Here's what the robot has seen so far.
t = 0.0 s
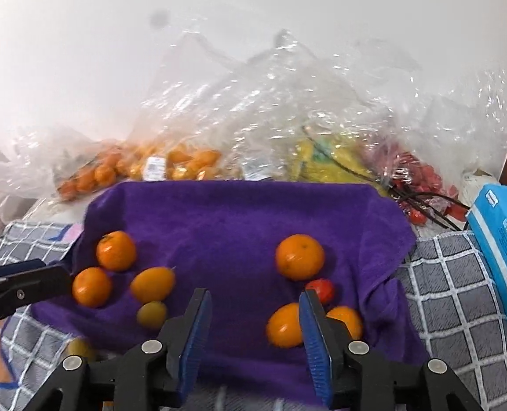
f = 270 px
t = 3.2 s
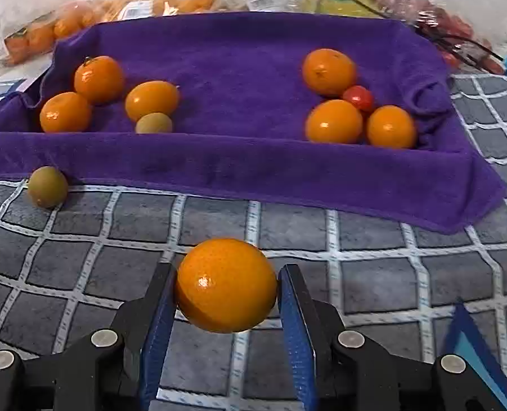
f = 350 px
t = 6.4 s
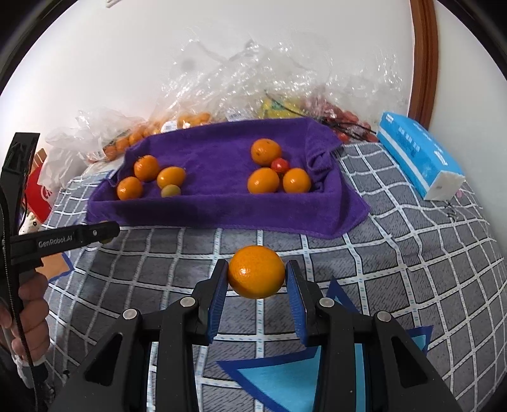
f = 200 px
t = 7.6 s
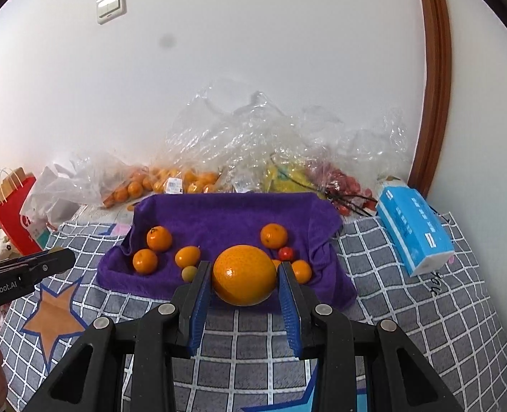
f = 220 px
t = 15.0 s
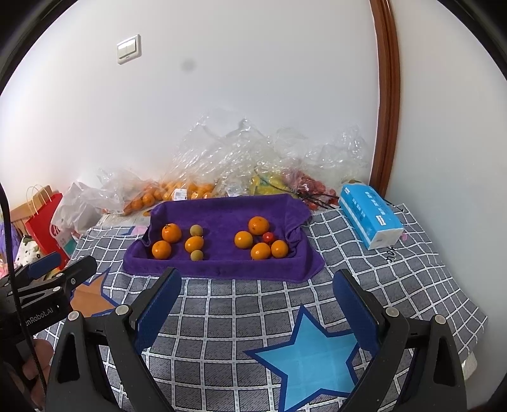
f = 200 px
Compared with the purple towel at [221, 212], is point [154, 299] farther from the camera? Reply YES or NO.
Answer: NO
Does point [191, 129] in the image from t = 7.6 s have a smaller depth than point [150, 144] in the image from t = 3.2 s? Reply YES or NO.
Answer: NO
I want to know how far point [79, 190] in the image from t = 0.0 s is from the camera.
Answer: about 40.9 cm
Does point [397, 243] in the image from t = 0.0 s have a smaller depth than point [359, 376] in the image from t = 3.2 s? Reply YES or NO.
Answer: NO
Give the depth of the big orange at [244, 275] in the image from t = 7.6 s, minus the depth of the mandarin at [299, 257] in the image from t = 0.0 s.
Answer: -11.8 cm
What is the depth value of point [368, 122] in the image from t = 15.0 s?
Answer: about 51.5 cm
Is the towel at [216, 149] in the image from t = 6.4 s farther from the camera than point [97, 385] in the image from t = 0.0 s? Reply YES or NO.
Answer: YES
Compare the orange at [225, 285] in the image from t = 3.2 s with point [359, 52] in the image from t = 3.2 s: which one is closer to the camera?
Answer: the orange at [225, 285] in the image from t = 3.2 s
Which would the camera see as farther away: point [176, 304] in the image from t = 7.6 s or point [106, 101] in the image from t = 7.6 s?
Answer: point [106, 101] in the image from t = 7.6 s
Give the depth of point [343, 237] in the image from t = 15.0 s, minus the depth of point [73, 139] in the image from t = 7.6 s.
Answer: -11.9 cm
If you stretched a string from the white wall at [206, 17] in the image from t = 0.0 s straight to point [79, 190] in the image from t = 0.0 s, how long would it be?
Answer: about 35.5 cm
